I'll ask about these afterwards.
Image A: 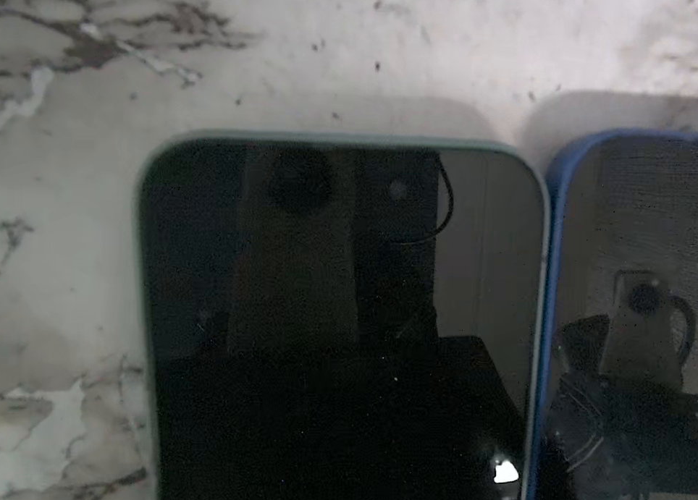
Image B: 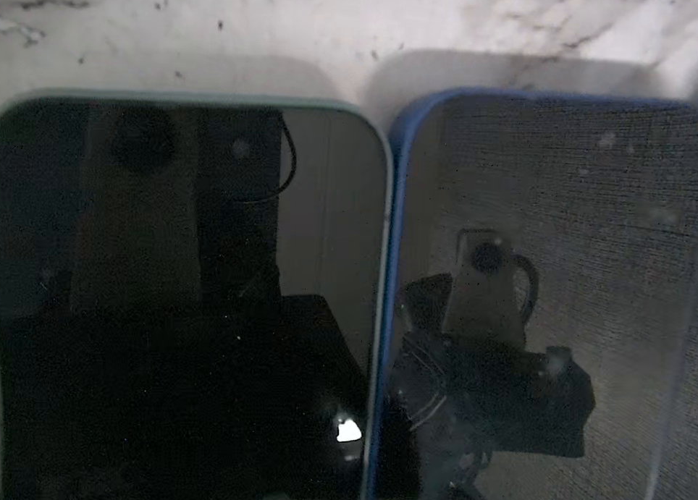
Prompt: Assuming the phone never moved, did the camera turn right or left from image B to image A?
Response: left

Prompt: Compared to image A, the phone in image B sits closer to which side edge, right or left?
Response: left

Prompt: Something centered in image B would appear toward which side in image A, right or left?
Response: right

